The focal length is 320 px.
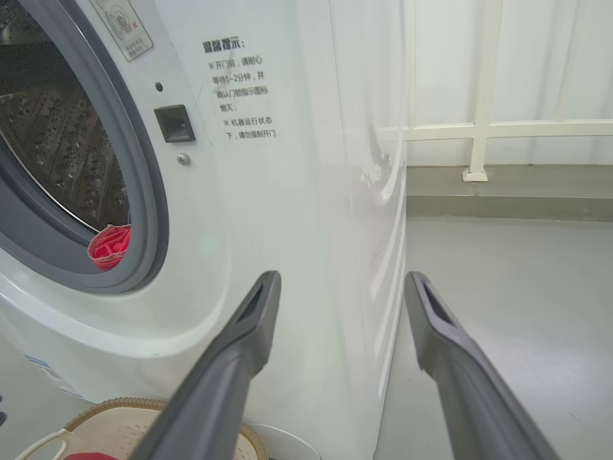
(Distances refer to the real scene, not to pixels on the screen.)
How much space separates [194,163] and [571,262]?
2.633 feet

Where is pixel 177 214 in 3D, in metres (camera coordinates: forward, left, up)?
(0.238, 0.095, 0.011)

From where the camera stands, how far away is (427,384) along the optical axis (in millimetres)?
488

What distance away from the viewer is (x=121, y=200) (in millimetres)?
581

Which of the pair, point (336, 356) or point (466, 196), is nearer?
point (336, 356)

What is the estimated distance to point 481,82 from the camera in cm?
76.9

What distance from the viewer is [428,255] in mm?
762

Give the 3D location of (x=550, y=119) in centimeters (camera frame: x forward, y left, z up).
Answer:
(80.5, -68.0, 30.8)

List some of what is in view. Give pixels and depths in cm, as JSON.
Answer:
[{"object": "white railing", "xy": [479, 127], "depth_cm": 81.5}]

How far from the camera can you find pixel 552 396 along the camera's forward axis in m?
0.43

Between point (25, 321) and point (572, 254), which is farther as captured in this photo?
point (572, 254)

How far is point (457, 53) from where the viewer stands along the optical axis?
2.617ft

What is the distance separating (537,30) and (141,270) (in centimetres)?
101.7

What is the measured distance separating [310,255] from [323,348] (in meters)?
0.09

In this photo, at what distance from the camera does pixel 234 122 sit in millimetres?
157

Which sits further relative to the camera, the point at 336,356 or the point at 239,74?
the point at 336,356

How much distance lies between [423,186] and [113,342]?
835mm

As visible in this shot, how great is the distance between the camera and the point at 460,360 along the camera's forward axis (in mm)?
65
